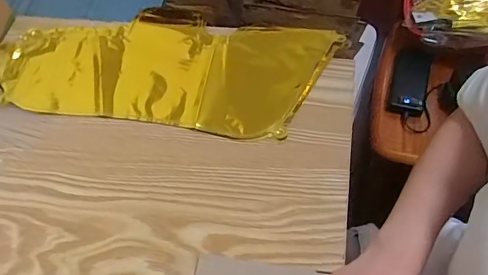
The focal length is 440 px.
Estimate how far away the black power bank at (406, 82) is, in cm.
91.5
